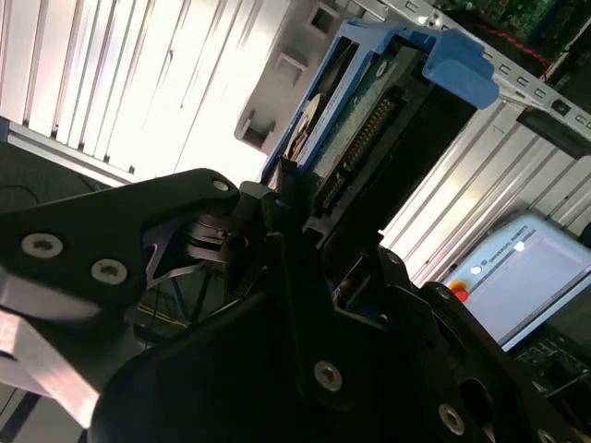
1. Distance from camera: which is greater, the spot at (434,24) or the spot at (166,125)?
The spot at (166,125).
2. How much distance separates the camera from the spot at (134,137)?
54.4 cm.
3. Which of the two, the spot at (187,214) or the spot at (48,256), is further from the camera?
The spot at (187,214).
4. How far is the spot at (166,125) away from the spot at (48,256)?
51.1 cm.
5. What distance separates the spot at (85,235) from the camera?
7.3 cm.
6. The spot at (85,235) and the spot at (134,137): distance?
52.5 cm.
